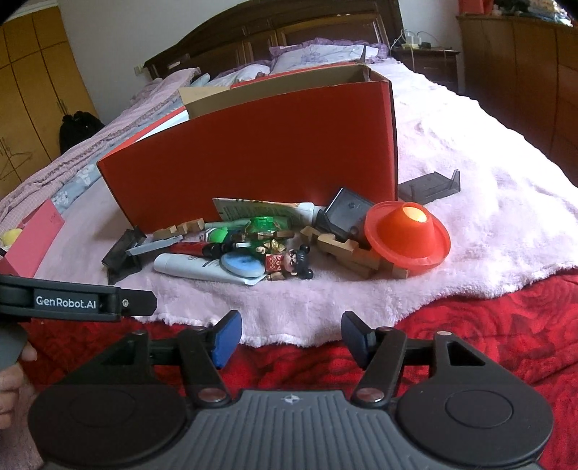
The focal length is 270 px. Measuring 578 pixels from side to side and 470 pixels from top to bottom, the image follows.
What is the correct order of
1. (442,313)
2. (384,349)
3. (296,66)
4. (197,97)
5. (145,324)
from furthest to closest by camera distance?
(296,66) > (197,97) > (145,324) > (442,313) > (384,349)

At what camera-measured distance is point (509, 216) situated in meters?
0.19

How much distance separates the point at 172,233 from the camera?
30.1 cm

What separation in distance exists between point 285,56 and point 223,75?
49.9 cm

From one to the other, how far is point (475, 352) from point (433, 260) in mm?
119

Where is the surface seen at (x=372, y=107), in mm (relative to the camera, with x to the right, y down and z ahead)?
(64, -114, 184)

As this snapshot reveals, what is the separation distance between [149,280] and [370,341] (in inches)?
9.80

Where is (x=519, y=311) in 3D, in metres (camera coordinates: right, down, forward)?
(0.164, 0.043, 0.139)

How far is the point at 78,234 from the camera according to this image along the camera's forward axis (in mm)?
448

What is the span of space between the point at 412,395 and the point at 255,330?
14.5 cm

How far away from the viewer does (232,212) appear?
27.3cm

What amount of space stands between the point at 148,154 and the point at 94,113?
3023 millimetres

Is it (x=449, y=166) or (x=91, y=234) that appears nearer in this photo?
(x=449, y=166)

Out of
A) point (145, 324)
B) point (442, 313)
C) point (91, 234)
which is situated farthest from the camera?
point (91, 234)

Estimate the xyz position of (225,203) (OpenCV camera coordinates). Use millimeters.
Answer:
(-67, -49, 265)

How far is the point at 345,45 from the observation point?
4.512ft

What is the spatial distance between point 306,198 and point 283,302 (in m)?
0.11

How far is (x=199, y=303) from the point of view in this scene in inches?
8.59

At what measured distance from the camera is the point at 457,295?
166 millimetres

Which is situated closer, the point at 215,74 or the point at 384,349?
the point at 384,349

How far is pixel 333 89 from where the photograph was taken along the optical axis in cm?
18.1

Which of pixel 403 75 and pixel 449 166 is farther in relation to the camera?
pixel 403 75

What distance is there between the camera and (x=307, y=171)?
234 mm
